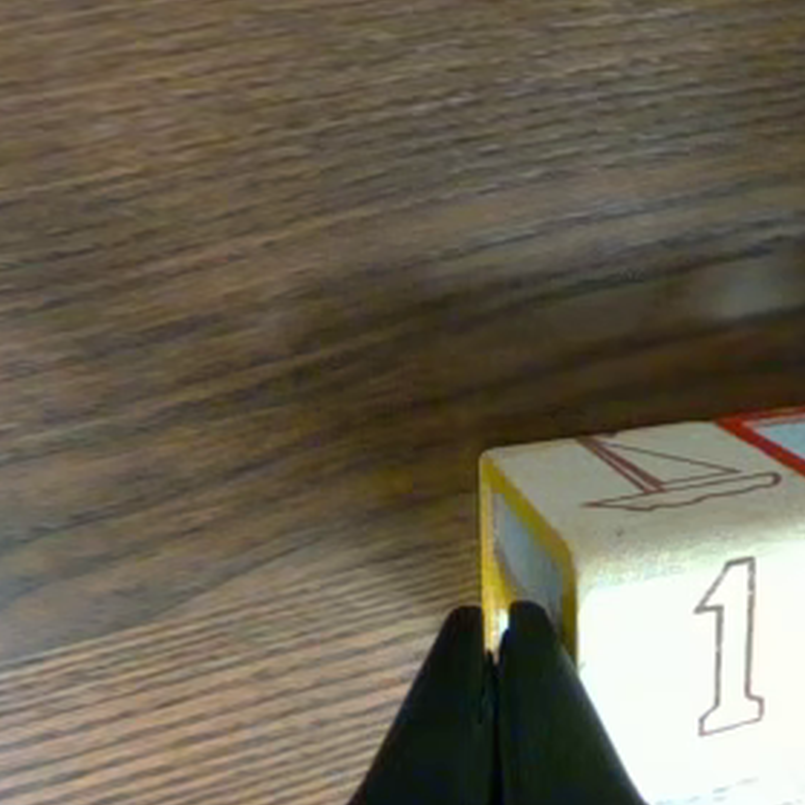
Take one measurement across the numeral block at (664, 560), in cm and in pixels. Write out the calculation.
True span ≈ 3.8 cm
Opposite edges: (647, 432), (694, 783)
Span in the image = √((694 - 647)² + (783 - 432)²) = 354 px
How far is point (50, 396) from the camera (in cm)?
9.7
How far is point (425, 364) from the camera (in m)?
0.110
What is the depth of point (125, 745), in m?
0.107
